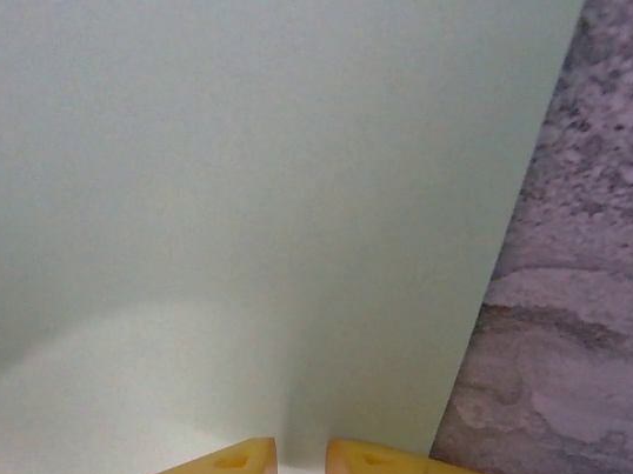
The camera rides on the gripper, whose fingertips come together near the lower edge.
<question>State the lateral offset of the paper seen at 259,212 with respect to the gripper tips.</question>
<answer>9 millimetres to the left</answer>
